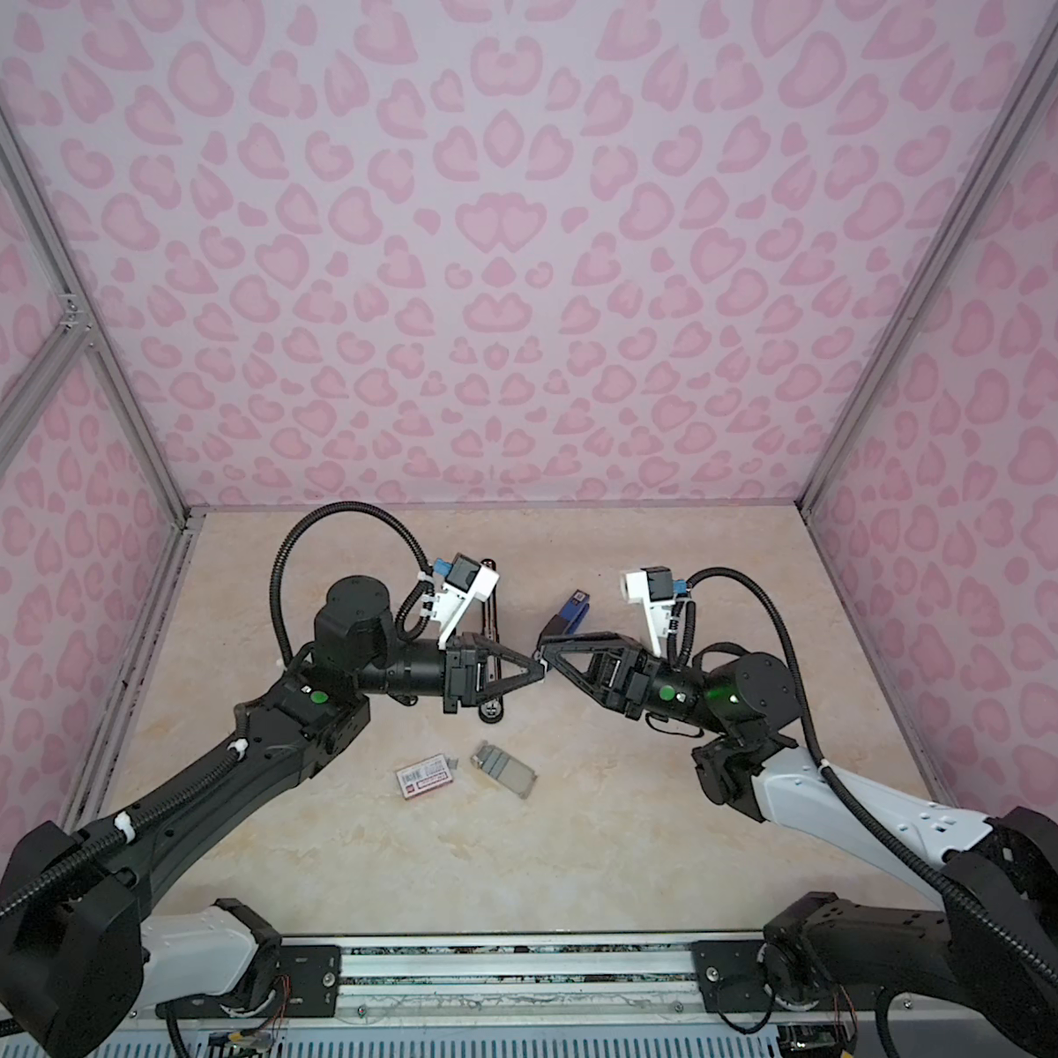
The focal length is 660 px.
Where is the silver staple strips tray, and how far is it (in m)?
(498, 765), 0.912 m
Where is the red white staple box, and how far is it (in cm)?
(433, 772), 89.3 cm
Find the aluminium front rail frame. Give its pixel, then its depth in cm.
(615, 989), 74.8 cm
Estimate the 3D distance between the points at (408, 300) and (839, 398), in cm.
72.7
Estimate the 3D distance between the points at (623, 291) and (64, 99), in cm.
73.8
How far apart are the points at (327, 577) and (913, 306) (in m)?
0.976
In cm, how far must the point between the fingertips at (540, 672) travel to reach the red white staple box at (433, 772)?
31.2
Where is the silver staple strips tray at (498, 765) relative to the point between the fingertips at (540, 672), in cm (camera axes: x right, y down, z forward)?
-2.8, 17.1, 24.9
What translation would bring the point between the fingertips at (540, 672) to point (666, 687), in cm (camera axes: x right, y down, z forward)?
12.1, 1.2, -1.5
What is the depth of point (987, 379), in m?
0.858
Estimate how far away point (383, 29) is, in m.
0.732
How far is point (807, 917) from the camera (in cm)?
65.5
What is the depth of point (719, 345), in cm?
102.4
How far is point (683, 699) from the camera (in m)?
0.649
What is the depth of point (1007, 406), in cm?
83.6
